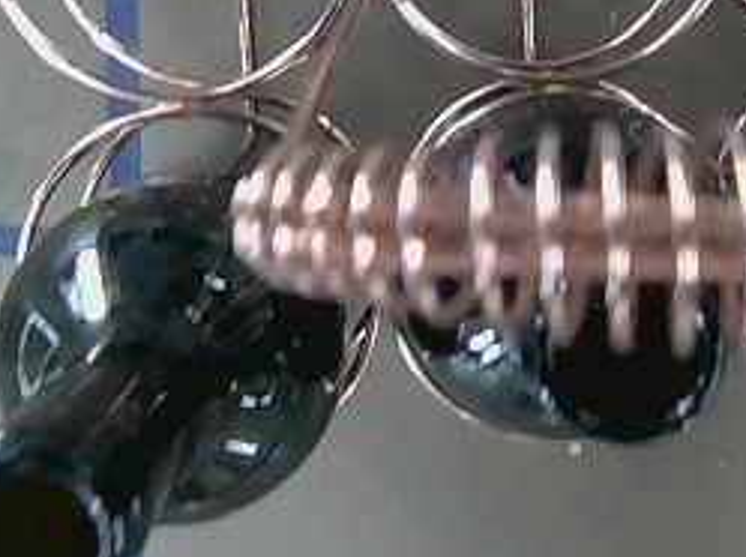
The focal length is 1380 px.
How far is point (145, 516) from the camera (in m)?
0.198
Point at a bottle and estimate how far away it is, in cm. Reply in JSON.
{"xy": [163, 384], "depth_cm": 22.3}
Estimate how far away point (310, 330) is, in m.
0.282
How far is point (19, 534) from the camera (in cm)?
18.9
